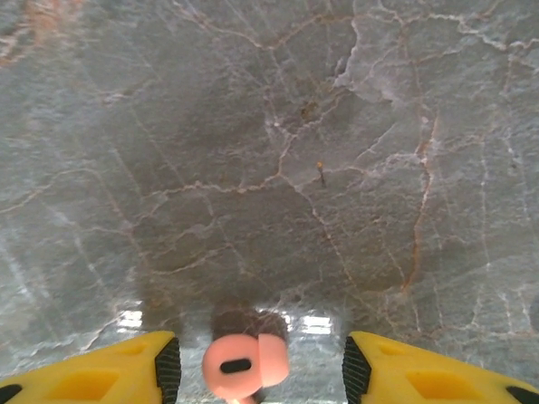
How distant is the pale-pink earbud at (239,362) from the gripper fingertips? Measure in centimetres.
1
